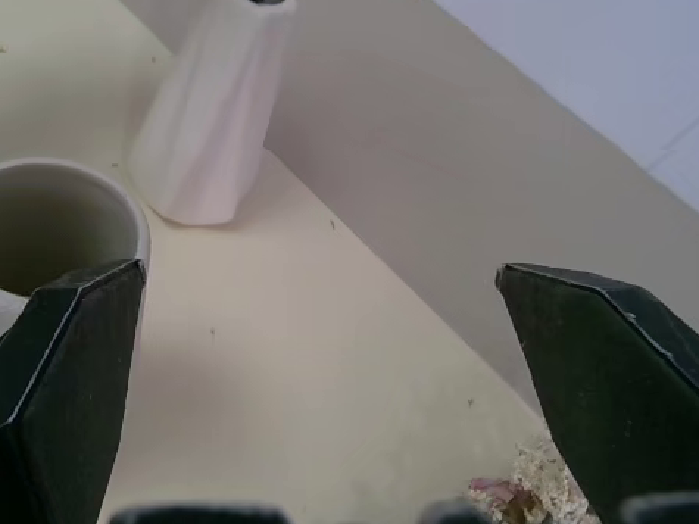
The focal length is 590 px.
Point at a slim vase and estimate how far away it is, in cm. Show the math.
Position in the image: (199, 143)
Endpoints: (168, 76), (268, 120)
Apparent span = √((268 - 168)² + (120 - 76)²) = 109 px
True span ≈ 5.9 cm
Depth = focal length · true span / apparent span = 590 · 5.9 / 109 = 31.9 cm
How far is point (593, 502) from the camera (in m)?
0.076
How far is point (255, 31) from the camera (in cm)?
28.3
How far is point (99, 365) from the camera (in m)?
0.079
